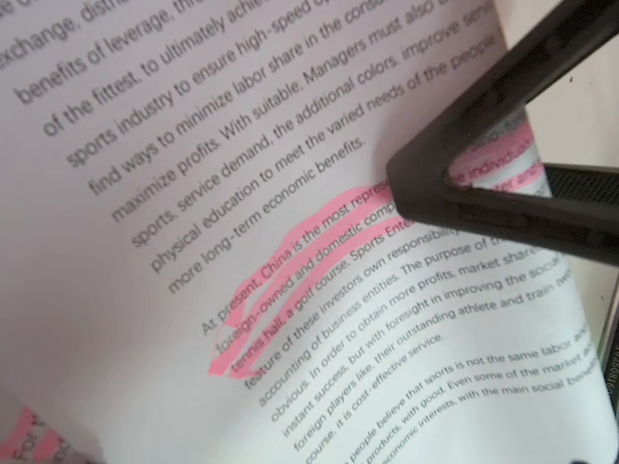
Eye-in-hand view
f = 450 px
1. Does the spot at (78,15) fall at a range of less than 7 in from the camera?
yep
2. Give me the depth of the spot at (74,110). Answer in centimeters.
It's 8.9 cm away.
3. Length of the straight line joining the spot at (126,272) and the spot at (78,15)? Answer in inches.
Straight line: 1.9 in.
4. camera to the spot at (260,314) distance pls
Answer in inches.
That's 4.6 in.
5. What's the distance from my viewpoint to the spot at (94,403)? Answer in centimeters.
Around 9.6 cm.
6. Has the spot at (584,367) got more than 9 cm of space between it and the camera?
yep
